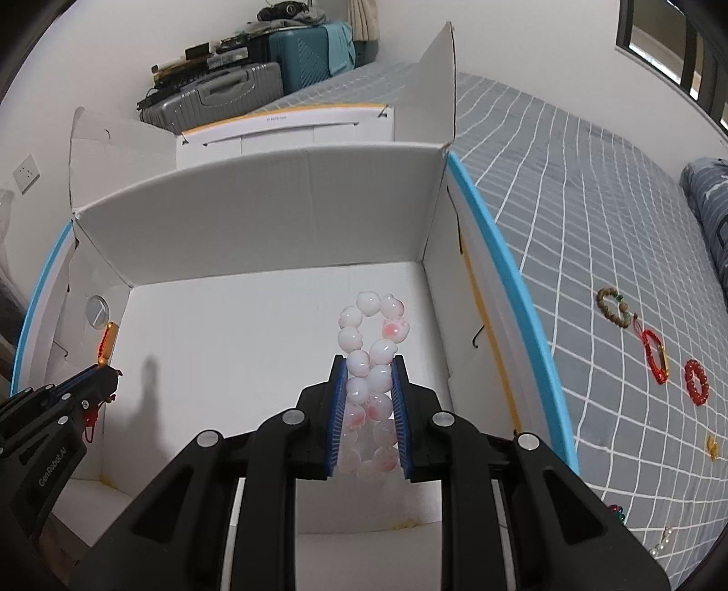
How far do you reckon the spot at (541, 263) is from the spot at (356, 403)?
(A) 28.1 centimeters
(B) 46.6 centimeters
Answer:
A
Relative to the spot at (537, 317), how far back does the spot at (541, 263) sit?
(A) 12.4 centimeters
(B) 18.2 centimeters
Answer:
B
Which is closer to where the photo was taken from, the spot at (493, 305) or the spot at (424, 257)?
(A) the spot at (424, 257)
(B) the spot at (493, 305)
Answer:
B
